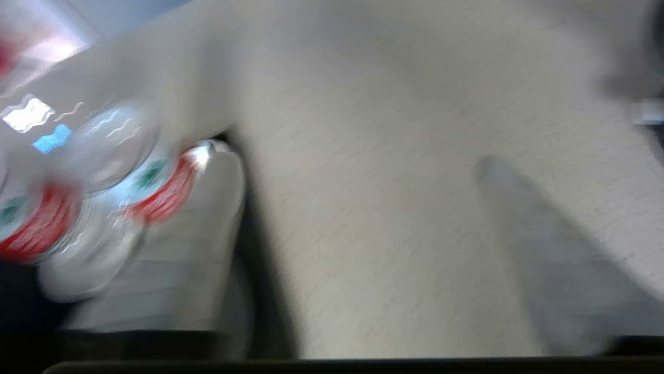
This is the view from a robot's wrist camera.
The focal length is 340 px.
Input: Length of the straight line joining the spot at column 404, row 96 and the spot at column 291, row 253 (inches)? Just the number.
Output: 7.0
Input: need distance the spot at column 316, row 278 to the spot at column 333, row 116
[inches] Just the number.
Output: 6.1
Input: How far away from the viewer does the spot at column 84, row 109 sit (inches)? Just the number.
Output: 16.1
